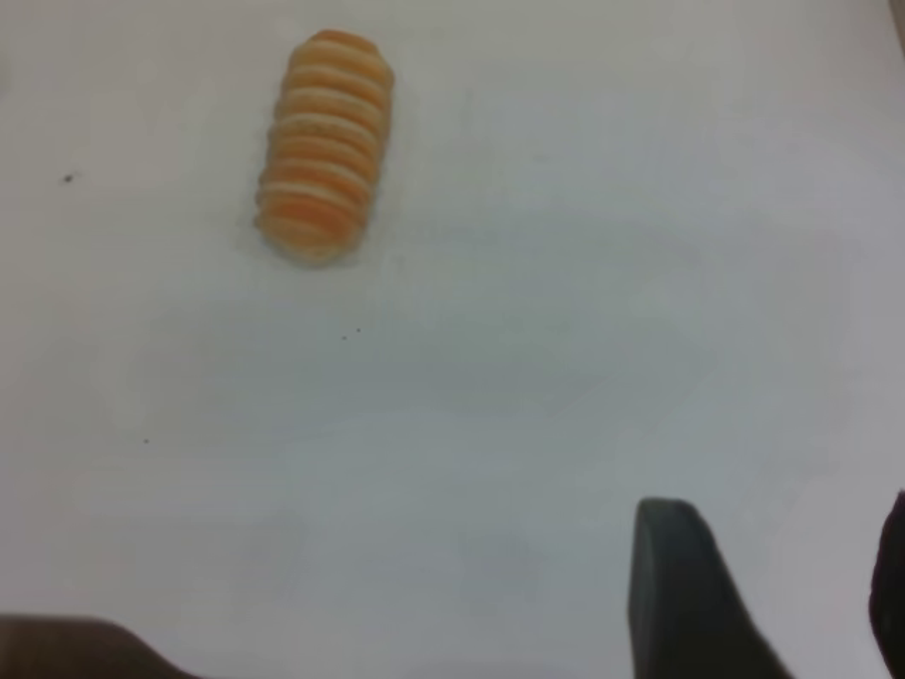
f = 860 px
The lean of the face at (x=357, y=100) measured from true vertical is 70°.
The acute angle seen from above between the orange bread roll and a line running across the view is 85°.
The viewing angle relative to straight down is 26°.
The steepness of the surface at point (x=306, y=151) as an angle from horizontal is 4°.
